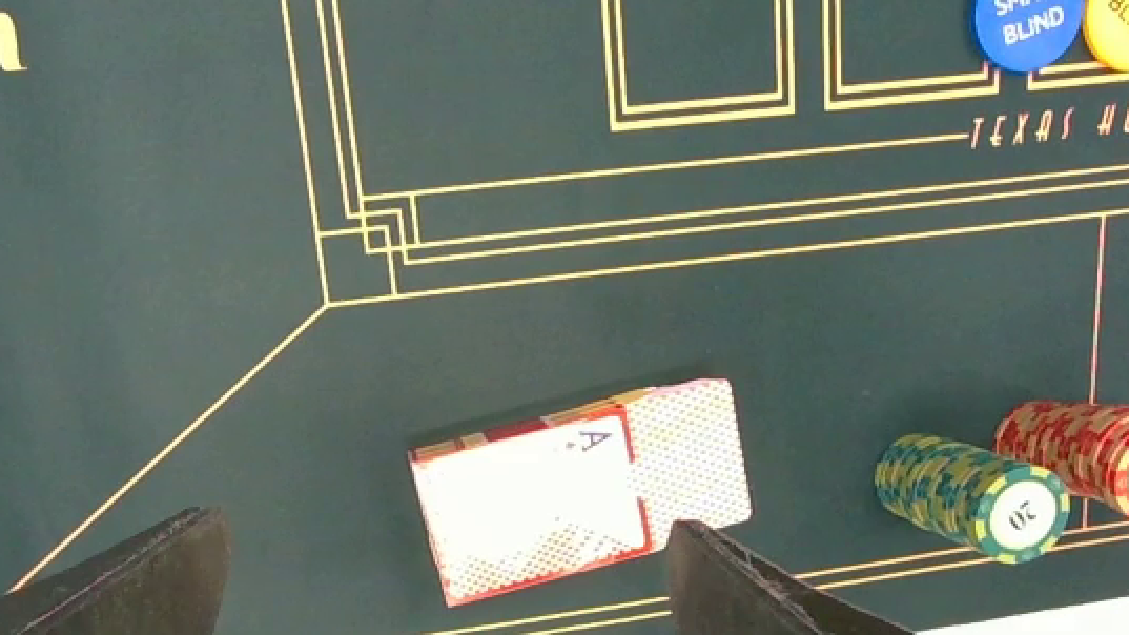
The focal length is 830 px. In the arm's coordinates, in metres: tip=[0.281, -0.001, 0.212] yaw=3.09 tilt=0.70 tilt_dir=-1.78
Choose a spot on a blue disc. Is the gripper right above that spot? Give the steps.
Blue disc: at (1029, 3)
Spot straight below the gripper: (402, 386)
Offset right in the picture ≈ 0.259 m
Offset up in the picture ≈ 0.158 m
Picture right, in the arm's axes = (cos(yaw), sin(yaw)) = (cos(3.09), sin(3.09)) = (-0.999, 0.052)
Picture up, in the arm's axes = (-sin(yaw), cos(yaw)) = (-0.052, -0.999)
Move = offset right · picture right + offset up · picture up = 0.259 · (-0.999, 0.052) + 0.158 · (-0.052, -0.999) = (-0.267, -0.144) m
Goal = tip + move = (0.281, -0.001) + (-0.267, -0.144) = (0.014, -0.145) m
Length of the move = √((-0.267)² + (-0.144)²) = 0.303 m
Lined up (within 0.02 m)? 0.303 ≥ 0.02, so no
